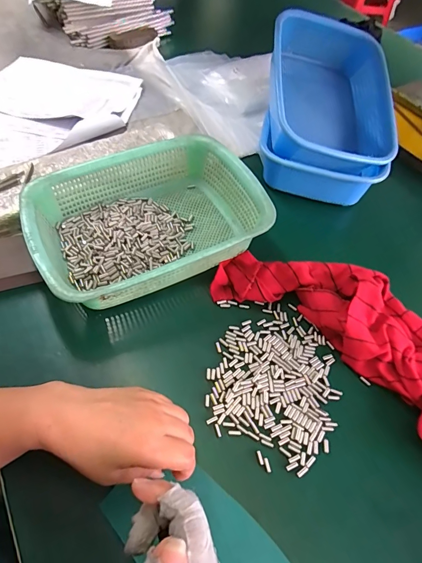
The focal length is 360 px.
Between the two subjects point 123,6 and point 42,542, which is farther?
point 123,6

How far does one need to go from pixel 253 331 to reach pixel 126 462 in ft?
0.727

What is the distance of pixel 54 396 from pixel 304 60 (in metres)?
0.709

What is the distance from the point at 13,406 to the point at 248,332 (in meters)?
0.267

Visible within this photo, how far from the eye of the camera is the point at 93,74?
755 mm

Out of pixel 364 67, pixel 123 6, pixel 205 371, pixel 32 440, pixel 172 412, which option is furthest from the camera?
pixel 123 6

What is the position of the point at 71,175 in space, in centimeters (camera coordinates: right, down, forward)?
(-19.2, -14.6, 48.6)

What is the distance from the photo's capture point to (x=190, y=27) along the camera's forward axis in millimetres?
1413

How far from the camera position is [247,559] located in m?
0.318

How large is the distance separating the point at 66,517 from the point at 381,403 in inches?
13.73

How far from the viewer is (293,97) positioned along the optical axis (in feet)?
1.993

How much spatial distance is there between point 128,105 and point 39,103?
0.168m

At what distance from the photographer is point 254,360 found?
429 millimetres

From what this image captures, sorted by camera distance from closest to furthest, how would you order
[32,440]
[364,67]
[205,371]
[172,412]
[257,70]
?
[32,440]
[172,412]
[205,371]
[364,67]
[257,70]

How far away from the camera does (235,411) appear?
1.284 ft

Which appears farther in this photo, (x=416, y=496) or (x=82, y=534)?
(x=416, y=496)

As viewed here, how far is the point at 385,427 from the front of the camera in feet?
1.304

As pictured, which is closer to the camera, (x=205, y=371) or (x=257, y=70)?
(x=205, y=371)

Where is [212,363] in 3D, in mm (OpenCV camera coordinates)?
(2, 97, 421)

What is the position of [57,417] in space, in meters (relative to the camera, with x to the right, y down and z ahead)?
(-0.128, 0.113, 0.291)

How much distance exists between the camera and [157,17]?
91.1 centimetres

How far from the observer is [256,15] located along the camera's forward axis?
4.404ft

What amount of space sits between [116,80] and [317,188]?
49.2 centimetres
